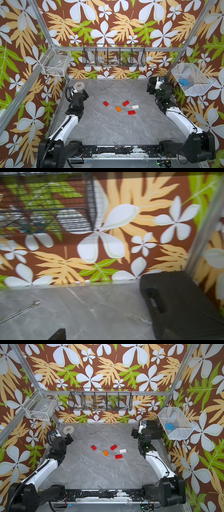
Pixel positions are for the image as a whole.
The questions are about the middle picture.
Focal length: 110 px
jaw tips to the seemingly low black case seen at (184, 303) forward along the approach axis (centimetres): 21
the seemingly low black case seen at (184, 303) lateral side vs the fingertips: right
